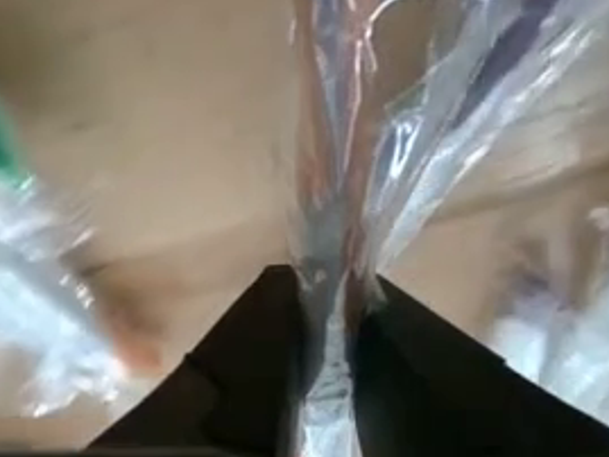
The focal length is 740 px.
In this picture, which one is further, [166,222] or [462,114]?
[166,222]

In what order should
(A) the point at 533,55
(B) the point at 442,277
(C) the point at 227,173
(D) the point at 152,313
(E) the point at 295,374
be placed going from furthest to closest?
(D) the point at 152,313, (B) the point at 442,277, (C) the point at 227,173, (A) the point at 533,55, (E) the point at 295,374

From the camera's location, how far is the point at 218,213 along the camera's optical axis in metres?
0.144

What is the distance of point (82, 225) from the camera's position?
148 mm

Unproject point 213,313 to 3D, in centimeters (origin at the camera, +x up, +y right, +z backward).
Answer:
(-2.0, -2.2, -17.6)

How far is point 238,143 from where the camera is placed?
12.7cm

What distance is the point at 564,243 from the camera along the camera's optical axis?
14.6 centimetres

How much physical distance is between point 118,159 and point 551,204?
0.079 metres

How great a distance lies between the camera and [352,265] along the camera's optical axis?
102 millimetres

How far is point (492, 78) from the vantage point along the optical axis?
0.111 metres

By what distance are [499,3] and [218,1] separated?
0.039 meters

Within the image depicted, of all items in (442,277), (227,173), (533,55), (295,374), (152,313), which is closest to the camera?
(295,374)

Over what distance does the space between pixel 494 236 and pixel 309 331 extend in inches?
2.47

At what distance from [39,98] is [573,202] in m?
0.096

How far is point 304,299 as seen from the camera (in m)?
0.097

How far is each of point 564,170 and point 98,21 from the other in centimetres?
8.1

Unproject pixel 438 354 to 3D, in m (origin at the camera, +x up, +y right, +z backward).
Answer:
(-0.013, 0.014, -0.080)

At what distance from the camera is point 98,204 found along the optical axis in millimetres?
142

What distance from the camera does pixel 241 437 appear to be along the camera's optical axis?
0.202 ft

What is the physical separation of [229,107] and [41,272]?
64 mm

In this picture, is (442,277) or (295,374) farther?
(442,277)

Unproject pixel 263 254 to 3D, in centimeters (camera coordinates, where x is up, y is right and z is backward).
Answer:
(-0.5, -0.9, -15.5)

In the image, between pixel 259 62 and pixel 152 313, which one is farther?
pixel 152 313
